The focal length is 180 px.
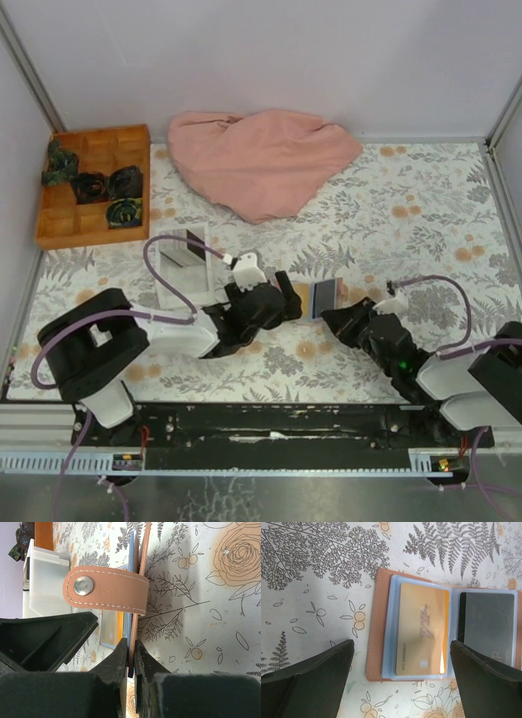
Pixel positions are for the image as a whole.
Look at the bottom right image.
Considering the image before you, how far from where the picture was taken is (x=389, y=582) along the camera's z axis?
0.17 m

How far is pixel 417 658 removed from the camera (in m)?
0.16

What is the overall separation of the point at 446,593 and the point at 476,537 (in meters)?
0.11

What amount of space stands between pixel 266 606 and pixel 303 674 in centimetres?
8.0

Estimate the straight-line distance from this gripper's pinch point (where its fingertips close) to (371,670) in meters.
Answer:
0.04

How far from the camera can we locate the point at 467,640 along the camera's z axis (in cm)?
17.2

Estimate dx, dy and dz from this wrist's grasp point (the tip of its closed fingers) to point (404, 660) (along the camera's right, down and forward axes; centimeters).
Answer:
(0.3, 1.7, 1.2)

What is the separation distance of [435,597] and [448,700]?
0.398 feet

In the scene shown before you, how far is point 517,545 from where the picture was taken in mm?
257

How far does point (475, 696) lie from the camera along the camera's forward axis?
0.313ft

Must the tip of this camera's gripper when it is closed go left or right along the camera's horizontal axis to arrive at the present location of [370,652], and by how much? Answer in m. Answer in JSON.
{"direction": "left", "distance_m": 0.028}

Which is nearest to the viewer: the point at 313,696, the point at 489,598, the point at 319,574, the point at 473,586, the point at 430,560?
the point at 313,696

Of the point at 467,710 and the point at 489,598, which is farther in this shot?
the point at 489,598

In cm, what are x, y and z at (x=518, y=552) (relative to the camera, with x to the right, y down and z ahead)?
(19.9, -10.6, 25.8)

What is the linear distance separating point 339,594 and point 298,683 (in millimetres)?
91

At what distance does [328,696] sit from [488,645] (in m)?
0.15

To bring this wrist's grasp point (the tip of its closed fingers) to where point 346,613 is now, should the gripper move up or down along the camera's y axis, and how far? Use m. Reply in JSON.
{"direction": "up", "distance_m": 0.026}

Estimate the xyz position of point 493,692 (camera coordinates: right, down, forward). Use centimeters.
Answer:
(4.7, 3.3, 7.6)

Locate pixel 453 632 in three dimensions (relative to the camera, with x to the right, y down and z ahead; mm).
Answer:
(65, 13, 178)

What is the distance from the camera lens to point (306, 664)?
9.4 cm

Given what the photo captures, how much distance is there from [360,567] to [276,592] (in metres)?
0.07

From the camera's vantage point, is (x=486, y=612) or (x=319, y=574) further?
(x=486, y=612)

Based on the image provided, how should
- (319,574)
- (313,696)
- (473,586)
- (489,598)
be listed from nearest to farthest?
(313,696), (319,574), (489,598), (473,586)

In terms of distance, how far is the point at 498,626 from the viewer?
0.17 meters

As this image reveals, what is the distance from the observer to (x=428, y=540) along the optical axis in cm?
19.0

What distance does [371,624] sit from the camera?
163mm

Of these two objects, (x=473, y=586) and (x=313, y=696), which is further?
(x=473, y=586)
